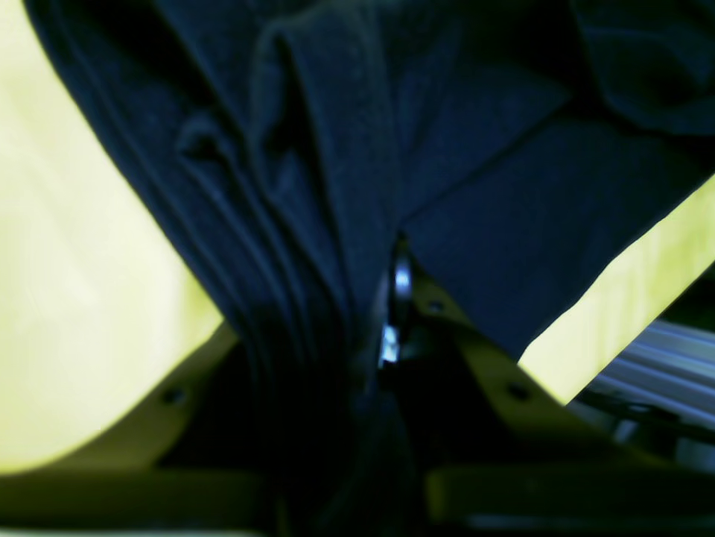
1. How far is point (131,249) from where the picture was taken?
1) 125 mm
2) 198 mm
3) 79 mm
1
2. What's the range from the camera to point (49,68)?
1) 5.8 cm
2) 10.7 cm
2
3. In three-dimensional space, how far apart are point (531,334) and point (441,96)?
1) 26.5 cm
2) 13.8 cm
2
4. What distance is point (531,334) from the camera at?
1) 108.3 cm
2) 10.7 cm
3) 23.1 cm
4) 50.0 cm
3
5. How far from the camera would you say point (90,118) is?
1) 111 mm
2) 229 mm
1
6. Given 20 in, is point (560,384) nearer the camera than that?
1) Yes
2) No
1
